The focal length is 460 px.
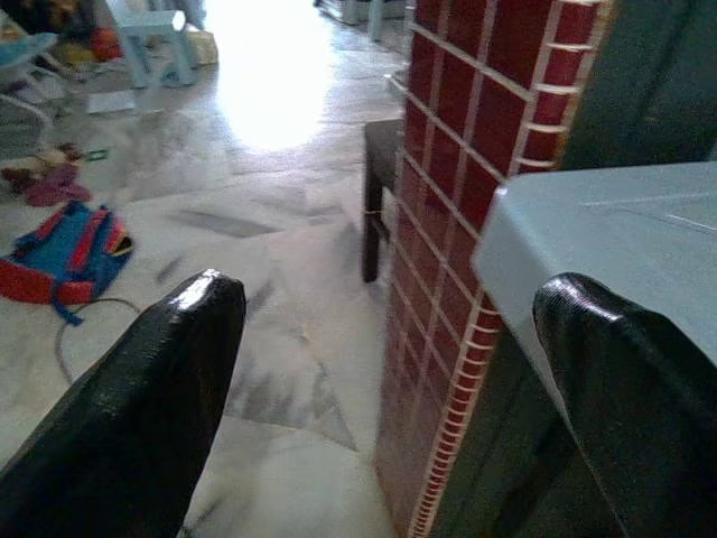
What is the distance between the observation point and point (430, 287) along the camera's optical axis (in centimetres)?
40.5

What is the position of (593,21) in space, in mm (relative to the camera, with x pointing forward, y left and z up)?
(200, -103, 108)

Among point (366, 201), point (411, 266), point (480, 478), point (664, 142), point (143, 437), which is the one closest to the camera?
point (143, 437)

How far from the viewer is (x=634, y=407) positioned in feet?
0.229

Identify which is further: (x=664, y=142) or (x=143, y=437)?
(x=664, y=142)

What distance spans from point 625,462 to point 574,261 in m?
0.093

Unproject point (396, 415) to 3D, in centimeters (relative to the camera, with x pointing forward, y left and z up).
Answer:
(61.4, -5.0, -20.0)

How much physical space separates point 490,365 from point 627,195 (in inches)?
8.20

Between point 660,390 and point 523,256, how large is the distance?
4.53 inches

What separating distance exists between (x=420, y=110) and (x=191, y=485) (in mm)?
332

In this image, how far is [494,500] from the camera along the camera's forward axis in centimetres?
59.2

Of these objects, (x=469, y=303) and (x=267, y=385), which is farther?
(x=267, y=385)

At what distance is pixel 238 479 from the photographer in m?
0.818

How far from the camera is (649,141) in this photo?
238 mm

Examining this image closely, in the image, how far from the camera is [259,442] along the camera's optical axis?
862 millimetres

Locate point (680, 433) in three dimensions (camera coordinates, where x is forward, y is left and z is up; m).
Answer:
(0.061, -0.043, -0.022)

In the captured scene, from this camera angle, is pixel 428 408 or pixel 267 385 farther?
pixel 267 385

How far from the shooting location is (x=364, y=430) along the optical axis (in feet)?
2.872

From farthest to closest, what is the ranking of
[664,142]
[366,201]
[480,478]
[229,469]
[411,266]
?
1. [366,201]
2. [229,469]
3. [480,478]
4. [411,266]
5. [664,142]

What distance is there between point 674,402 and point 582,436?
2.7cm

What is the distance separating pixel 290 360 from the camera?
98.3cm

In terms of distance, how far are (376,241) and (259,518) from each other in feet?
1.975

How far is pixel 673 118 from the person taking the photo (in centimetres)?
23.0
